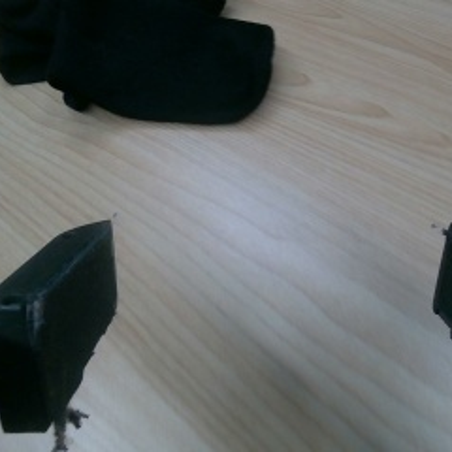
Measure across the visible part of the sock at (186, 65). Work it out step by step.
True size ≈ 12.0 cm
Endpoints: (56, 43), (268, 79)
Size in the image = √((268 - 56)² + (79 - 43)²) = 215 px
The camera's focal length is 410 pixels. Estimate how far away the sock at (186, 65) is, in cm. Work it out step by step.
Depth = focal length · true size / size in the image = 410 · 12.0 / 215 = 22.9 cm
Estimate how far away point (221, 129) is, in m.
0.227
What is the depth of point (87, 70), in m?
0.230
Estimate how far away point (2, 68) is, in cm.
26.2
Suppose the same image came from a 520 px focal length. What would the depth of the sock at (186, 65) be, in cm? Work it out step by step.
Depth = focal length · true size / size in the image = 520 · 12.0 / 215 = 29.0 cm
